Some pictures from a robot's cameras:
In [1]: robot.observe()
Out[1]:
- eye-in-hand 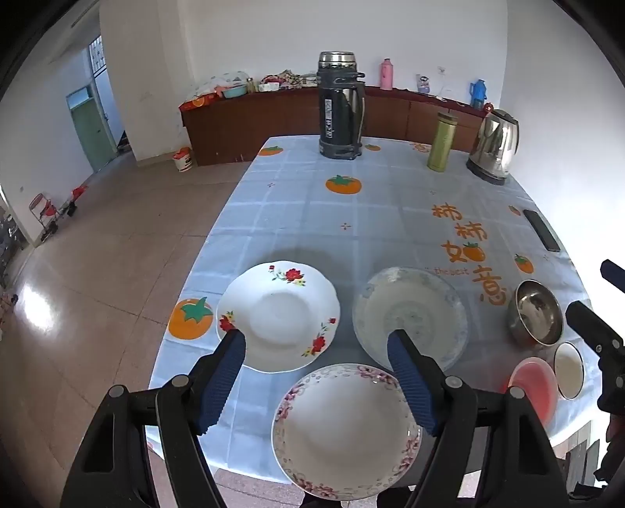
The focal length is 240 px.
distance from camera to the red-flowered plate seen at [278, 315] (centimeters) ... 35.5
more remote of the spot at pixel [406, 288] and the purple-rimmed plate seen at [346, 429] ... spot at pixel [406, 288]
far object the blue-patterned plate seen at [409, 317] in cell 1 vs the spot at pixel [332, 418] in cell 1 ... blue-patterned plate seen at [409, 317] in cell 1
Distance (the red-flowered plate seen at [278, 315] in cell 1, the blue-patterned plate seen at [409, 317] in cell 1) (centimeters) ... 19.9
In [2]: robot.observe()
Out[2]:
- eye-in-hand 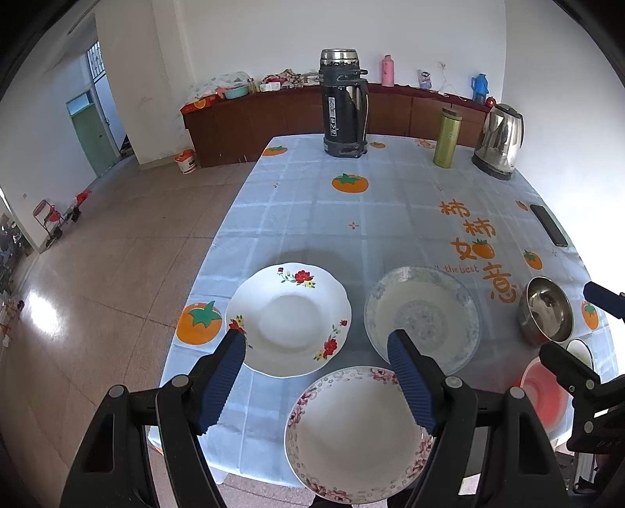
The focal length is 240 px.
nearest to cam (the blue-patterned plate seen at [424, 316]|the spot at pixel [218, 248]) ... blue-patterned plate seen at [424, 316]
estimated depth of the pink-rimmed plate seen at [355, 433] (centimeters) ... 24.1
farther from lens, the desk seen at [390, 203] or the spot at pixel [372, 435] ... desk seen at [390, 203]
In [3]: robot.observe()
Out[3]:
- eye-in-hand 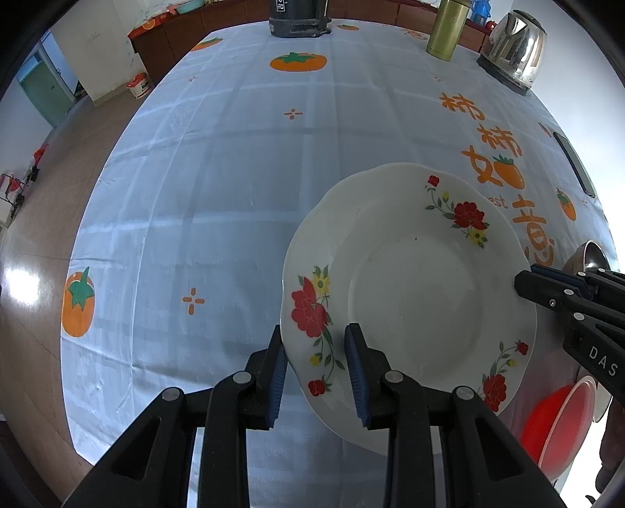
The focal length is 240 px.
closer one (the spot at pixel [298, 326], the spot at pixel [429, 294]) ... spot at pixel [298, 326]
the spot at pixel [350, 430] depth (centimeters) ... 9.8
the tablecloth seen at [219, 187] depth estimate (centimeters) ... 20.2
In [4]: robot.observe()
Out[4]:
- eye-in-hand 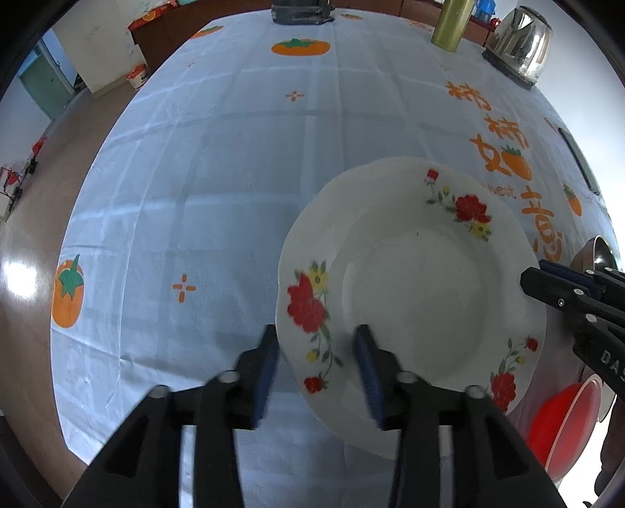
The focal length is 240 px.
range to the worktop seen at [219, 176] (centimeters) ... 18.2
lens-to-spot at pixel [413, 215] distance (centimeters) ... 14.4
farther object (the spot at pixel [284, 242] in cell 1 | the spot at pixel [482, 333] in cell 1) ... spot at pixel [284, 242] in cell 1
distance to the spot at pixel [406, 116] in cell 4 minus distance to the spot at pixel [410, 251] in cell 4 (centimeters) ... 5.8
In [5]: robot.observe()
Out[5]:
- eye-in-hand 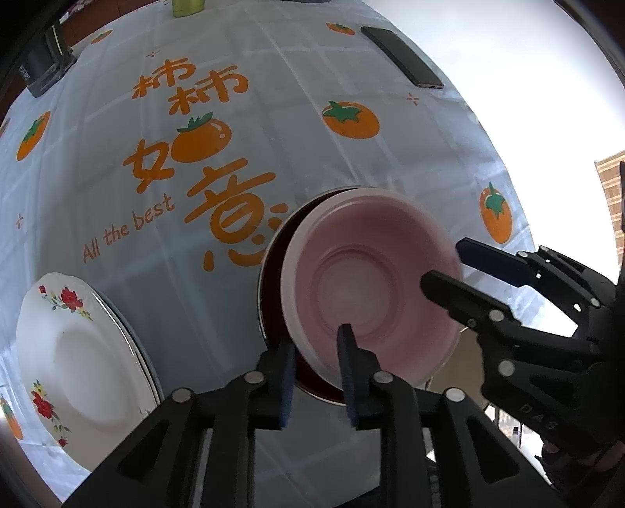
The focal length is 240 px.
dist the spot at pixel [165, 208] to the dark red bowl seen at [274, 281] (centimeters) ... 12.0
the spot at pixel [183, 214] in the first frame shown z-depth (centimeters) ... 195.1
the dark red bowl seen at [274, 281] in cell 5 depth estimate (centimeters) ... 12.1
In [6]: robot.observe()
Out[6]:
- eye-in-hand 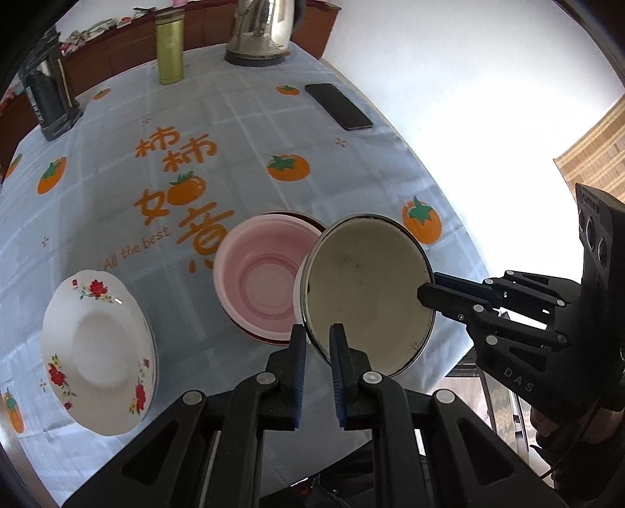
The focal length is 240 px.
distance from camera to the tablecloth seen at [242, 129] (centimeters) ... 33.1
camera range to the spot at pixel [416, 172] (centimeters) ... 40.1
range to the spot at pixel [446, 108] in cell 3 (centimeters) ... 24.3
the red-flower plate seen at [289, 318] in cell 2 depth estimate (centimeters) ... 35.0
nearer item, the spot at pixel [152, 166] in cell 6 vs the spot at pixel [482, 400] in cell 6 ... spot at pixel [152, 166] in cell 6
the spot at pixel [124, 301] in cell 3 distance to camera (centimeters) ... 17.3
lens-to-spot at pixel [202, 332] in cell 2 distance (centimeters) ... 34.8
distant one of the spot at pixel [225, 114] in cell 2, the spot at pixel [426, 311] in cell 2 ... spot at pixel [225, 114] in cell 2
